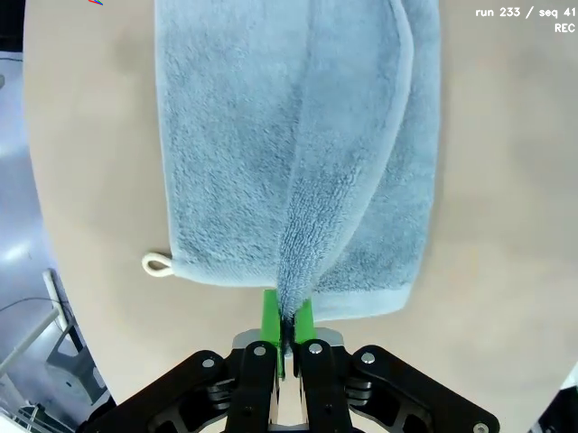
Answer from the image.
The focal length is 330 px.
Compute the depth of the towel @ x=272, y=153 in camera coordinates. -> 0.210 metres.
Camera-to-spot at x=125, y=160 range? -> 0.226 metres.
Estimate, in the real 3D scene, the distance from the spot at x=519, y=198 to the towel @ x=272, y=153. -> 0.185 metres.
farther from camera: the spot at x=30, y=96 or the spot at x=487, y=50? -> The spot at x=30, y=96.
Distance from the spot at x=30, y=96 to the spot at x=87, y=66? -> 0.077 metres.
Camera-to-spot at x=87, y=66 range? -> 0.199 metres.
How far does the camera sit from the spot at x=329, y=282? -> 0.226 metres.
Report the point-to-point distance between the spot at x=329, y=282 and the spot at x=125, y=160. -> 0.176 metres.
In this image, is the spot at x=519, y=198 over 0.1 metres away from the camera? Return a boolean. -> True
